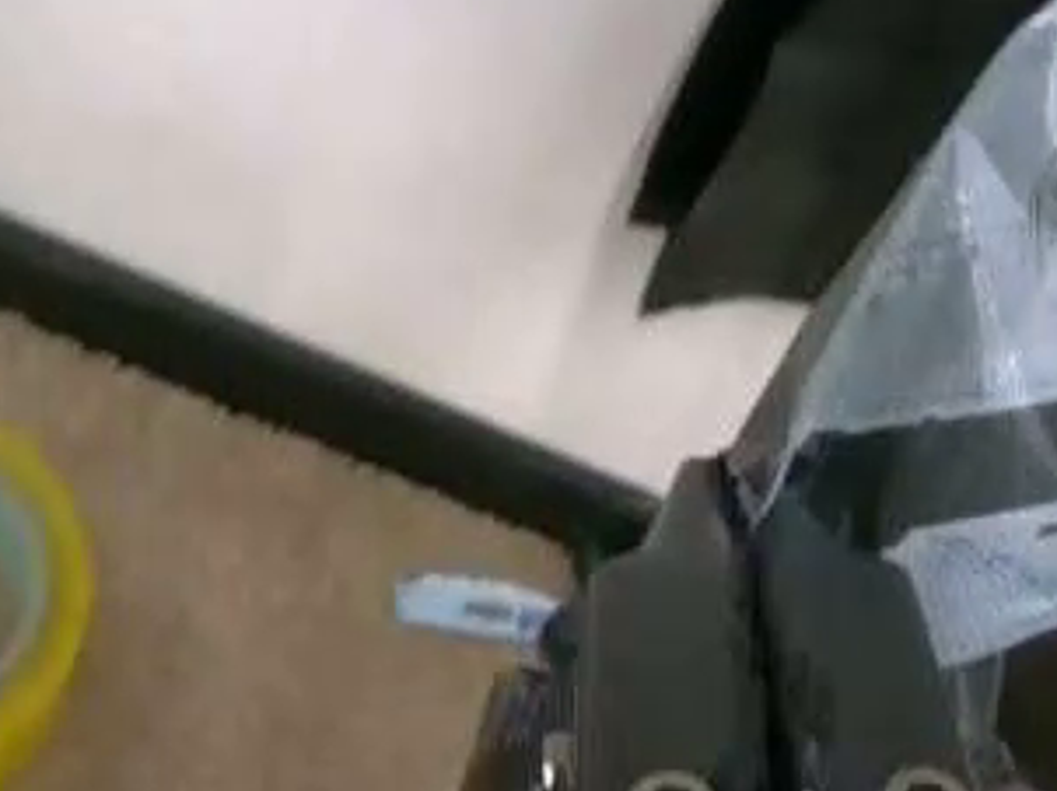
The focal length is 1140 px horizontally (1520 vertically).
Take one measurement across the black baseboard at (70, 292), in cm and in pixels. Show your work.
Real size ≈ 4.0 cm
Opposite edges: (55, 330), (87, 253)
Apparent size = √((87 - 55)² + (330 - 253)²) = 83 px
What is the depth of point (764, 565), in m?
0.12
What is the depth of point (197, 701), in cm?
54.3
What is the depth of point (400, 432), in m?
0.62
